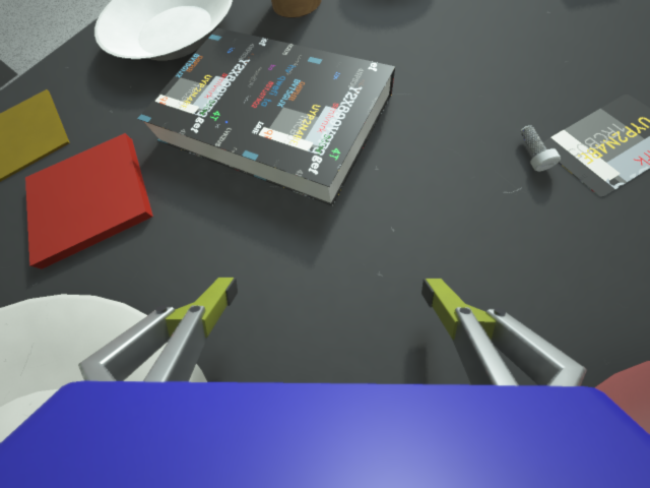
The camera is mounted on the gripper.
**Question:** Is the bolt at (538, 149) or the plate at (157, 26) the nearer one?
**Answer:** The bolt.

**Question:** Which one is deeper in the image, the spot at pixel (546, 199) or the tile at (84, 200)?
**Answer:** The tile at (84, 200).

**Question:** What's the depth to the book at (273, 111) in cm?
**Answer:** 21.5 cm.

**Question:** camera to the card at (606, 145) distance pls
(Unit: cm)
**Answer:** 20.0 cm.

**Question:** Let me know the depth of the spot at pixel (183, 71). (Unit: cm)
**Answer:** 24.4 cm.

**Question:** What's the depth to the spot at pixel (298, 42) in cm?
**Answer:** 28.2 cm.

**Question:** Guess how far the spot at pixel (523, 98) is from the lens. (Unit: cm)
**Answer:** 22.6 cm.

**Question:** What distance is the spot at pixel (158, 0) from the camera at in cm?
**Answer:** 32.2 cm.

